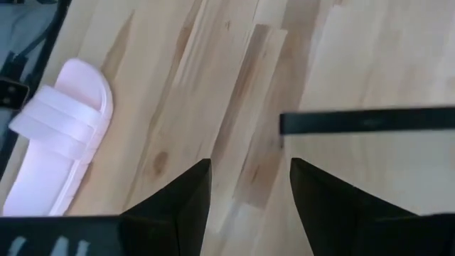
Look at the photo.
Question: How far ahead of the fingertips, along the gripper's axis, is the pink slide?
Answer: about 0.184 meters

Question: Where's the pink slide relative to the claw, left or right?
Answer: left

